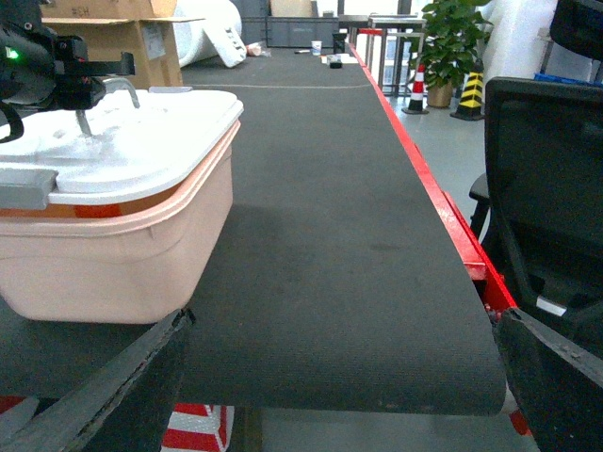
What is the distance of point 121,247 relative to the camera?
0.306 meters

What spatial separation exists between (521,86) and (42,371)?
0.919 metres

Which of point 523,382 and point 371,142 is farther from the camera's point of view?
point 371,142

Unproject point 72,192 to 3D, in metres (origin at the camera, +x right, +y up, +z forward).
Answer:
(-0.183, 0.033, 0.292)

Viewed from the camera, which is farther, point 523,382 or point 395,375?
point 395,375

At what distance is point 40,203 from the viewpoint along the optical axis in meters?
0.276

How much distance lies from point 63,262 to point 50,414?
302mm

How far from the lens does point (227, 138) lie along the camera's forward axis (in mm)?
463

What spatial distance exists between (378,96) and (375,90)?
90mm

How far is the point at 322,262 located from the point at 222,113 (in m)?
0.222

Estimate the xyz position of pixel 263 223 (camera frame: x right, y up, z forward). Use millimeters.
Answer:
(-67, 16, 573)

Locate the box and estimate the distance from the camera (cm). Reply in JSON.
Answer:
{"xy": [112, 254], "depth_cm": 31.2}

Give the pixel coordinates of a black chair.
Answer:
[546, 188]

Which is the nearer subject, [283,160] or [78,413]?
[78,413]

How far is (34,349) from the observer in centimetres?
37.3

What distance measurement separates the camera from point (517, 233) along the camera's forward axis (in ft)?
3.004

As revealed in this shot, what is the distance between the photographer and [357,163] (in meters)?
0.800

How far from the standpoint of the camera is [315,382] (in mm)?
361

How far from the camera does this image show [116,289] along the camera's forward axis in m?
0.343
